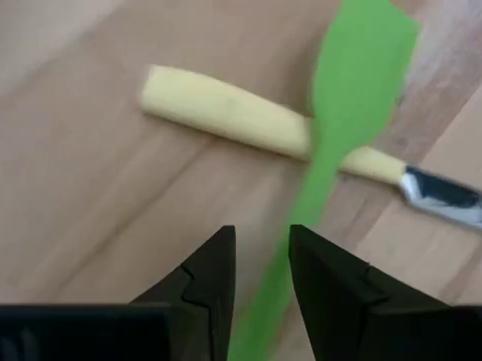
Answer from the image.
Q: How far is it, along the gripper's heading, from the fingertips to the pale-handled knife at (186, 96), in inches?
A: 0.5 in.
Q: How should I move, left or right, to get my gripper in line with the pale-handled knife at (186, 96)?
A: Left.
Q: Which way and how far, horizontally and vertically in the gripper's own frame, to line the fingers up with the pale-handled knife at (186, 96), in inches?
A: Left 1.0 in, up 1.7 in.
